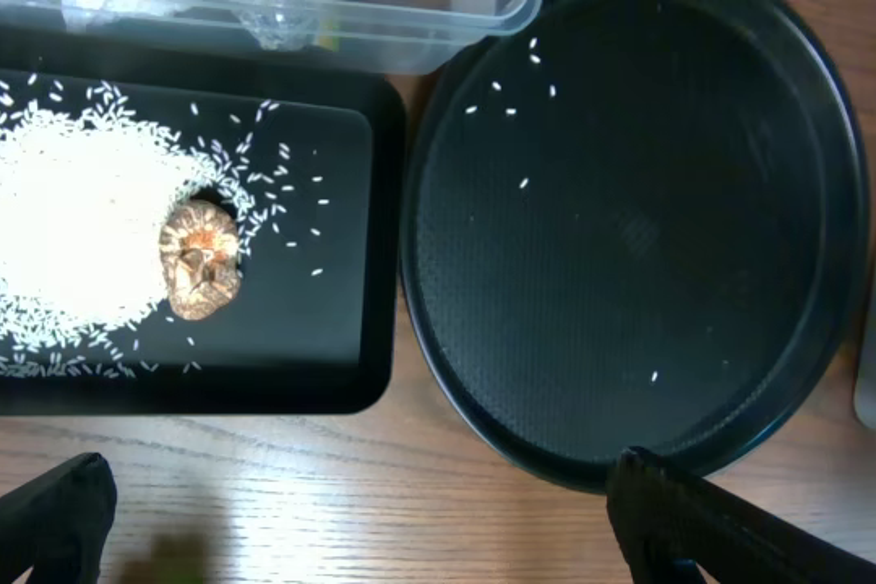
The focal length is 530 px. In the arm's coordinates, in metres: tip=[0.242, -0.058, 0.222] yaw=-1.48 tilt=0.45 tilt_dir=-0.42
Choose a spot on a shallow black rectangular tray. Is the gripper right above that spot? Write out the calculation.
Shallow black rectangular tray: at (296, 346)
Where the gripper would land: (273, 324)
Error right in the image ≈ 0.014 m
Error up in the image ≈ -0.014 m
Image right, in the arm's axes = (cos(yaw), sin(yaw)) = (cos(-1.48), sin(-1.48)) = (0.091, -0.996)
Image up, in the arm's axes = (-sin(yaw), cos(yaw)) = (0.996, 0.091)
Move = error right · image right + error up · image up = 0.014 · (0.091, -0.996) + (-0.014) · (0.996, 0.091) = (-0.013, -0.015) m
Target = tip + move = (0.242, -0.058) + (-0.013, -0.015) = (0.229, -0.073) m
Distance to move = √((-0.013)² + (-0.015)²) = 0.01985 m
Lined up (within 0.02 m)? 0.01985 < 0.02, so yes
